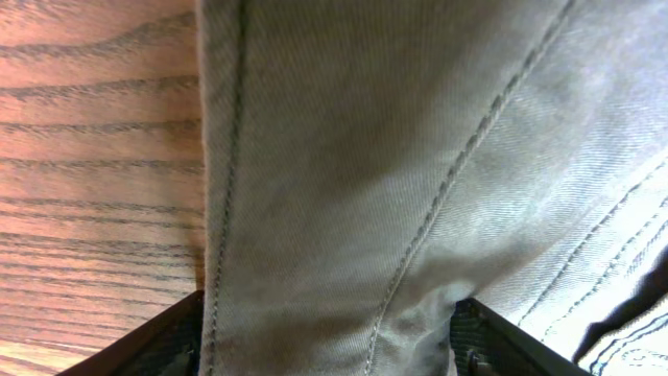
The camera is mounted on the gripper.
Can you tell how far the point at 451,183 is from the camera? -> Somewhere near 3.2 inches.
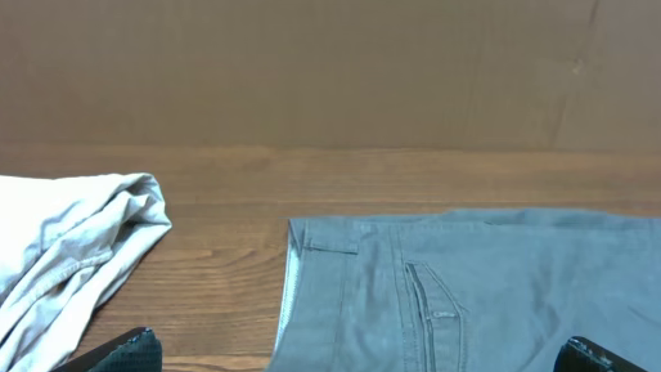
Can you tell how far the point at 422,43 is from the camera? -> Somewhere near 21.2 inches.
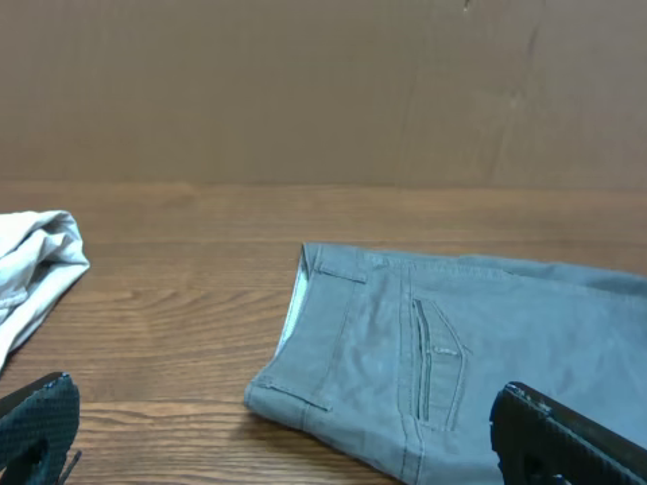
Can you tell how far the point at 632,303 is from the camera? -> Somewhere near 16.9 inches.
